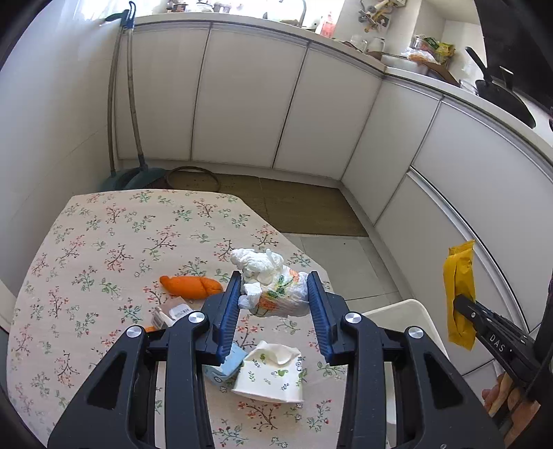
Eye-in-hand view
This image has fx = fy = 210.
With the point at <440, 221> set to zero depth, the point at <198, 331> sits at -0.474 m.
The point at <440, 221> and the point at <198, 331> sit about 0.738 m from each other.
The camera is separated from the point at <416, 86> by 0.574 m.
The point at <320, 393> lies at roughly 0.221 m from the camera.
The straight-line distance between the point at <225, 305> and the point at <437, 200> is 0.737 m.
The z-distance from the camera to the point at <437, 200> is 0.555 m.
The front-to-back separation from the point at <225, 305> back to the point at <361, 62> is 0.604 m.
